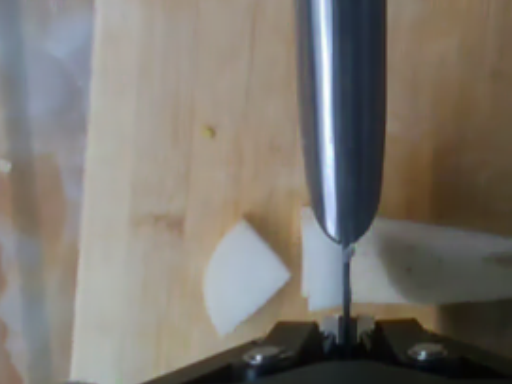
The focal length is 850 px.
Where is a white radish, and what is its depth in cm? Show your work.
Position in the image: (246, 279)
Edge pixels: (206, 304), (268, 247)
Span in the image = √((268 - 206)² + (304 - 247)²) = 84 px
Actual span ≈ 3.2 cm
Distance from the camera = focal length · actual span / span in the image = 850 · 3.2 / 84 = 32.4 cm
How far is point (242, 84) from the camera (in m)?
0.310
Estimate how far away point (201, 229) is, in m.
0.315
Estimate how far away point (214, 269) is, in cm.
31.5
